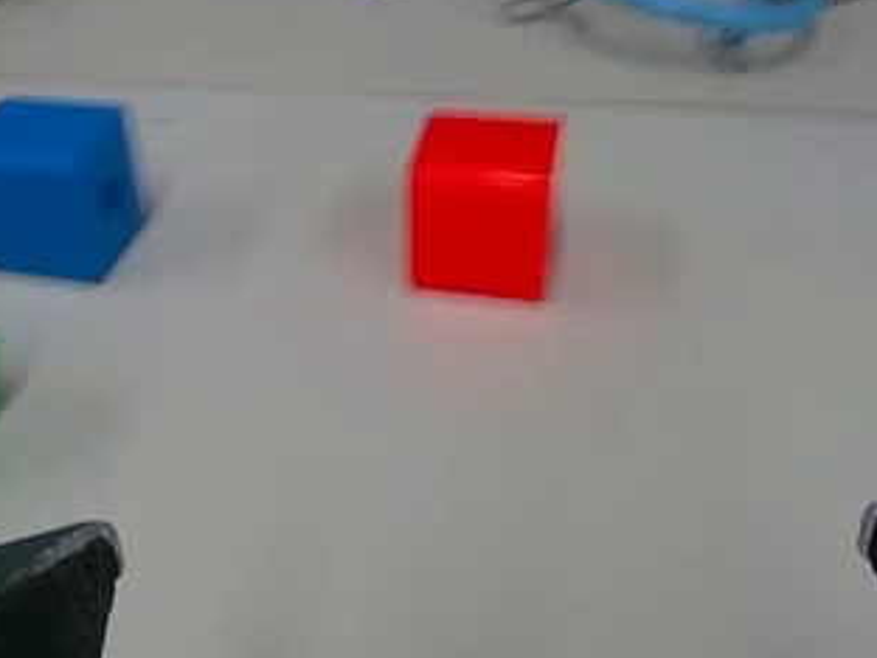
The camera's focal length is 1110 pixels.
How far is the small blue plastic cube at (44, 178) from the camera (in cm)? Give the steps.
Actual size ≈ 3.8 cm
Opposite edges: (44, 99), (44, 274)
Size in pixels = 274 - 99 = 175 px
Depth = focal length * actual size / size in pixels = 1110 * 3.8 / 175 = 24.1 cm
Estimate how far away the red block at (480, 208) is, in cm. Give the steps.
Actual size ≈ 3.6 cm
Opposite edges: (474, 289), (487, 115)
Size in pixels = sqrt((487 - 474)^2 + (289 - 115)^2) = 174 px
Depth = focal length * actual size / size in pixels = 1110 * 3.6 / 174 = 23.0 cm
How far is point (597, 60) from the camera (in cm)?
31.8
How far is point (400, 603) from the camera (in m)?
0.17
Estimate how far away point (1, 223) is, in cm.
22.8
